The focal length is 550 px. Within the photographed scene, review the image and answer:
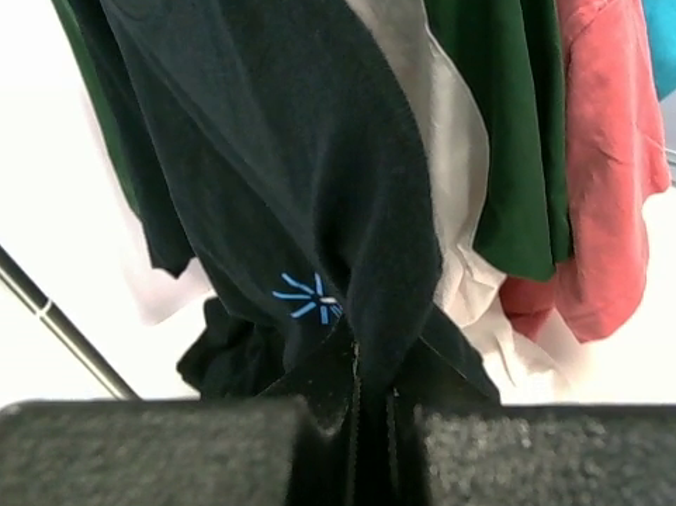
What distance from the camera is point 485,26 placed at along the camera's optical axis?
28.6cm

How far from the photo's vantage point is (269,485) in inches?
1.30

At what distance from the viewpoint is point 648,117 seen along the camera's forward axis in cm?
33.1

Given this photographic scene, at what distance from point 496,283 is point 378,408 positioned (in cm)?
36.9

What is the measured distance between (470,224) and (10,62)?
472mm

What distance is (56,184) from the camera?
2.015ft

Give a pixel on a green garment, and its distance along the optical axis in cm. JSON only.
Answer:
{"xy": [517, 82], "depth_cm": 29.3}

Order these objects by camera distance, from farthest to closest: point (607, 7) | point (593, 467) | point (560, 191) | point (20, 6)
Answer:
point (20, 6) → point (560, 191) → point (607, 7) → point (593, 467)

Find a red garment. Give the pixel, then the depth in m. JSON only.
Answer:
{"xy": [609, 107], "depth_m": 0.309}

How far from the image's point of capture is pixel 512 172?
333 millimetres

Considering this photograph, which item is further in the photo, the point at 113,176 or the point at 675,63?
the point at 113,176

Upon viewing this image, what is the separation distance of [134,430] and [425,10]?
312mm

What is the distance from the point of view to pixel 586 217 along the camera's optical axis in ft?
1.133

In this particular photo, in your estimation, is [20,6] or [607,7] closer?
[607,7]

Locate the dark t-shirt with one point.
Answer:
(277, 135)

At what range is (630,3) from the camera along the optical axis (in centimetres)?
29.3

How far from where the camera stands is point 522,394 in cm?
46.4

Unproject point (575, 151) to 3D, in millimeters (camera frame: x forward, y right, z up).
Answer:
(331, 149, 64)

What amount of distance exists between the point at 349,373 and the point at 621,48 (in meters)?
0.293

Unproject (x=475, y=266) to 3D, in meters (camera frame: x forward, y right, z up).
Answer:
(0.407, 0.104, -0.010)
